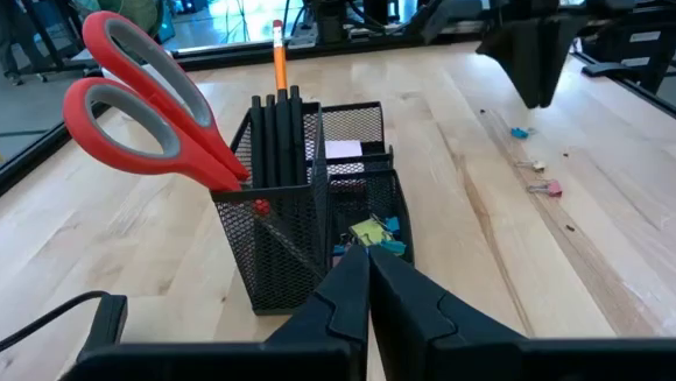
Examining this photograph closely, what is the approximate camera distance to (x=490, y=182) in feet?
1.13

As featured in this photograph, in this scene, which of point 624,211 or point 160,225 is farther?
point 160,225

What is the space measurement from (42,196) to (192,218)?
0.20 meters

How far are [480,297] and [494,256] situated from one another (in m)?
0.04

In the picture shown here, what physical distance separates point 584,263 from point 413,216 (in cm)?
12.4

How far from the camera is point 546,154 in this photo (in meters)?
0.37

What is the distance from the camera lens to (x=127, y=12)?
468 mm

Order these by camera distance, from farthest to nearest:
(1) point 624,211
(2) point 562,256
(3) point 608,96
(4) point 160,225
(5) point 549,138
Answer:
(3) point 608,96
(5) point 549,138
(4) point 160,225
(1) point 624,211
(2) point 562,256

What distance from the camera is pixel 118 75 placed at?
160mm

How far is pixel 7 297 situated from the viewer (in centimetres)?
28.7

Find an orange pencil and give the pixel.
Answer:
(279, 49)

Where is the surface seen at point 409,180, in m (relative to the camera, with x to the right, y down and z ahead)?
(0.067, -0.010, 0.359)

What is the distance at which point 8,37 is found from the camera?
10.595ft

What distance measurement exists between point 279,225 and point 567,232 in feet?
0.71

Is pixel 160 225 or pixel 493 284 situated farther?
pixel 160 225

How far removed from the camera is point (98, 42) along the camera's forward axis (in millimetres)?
151

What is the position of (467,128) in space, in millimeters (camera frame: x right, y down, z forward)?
(144, -69, 424)

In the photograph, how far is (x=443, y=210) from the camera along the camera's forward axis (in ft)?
1.05
